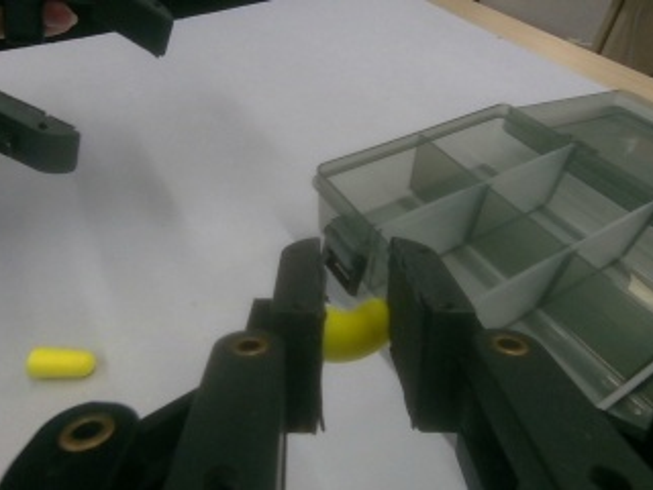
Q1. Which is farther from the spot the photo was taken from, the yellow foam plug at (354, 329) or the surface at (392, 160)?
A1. The surface at (392, 160)

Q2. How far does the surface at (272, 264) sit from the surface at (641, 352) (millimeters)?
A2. 162 mm

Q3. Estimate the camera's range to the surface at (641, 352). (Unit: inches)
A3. 6.6 in

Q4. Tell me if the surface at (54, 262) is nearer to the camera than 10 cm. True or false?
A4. False

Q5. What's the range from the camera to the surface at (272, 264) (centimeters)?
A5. 23.0 cm

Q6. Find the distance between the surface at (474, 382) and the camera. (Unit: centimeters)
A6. 6.7 cm

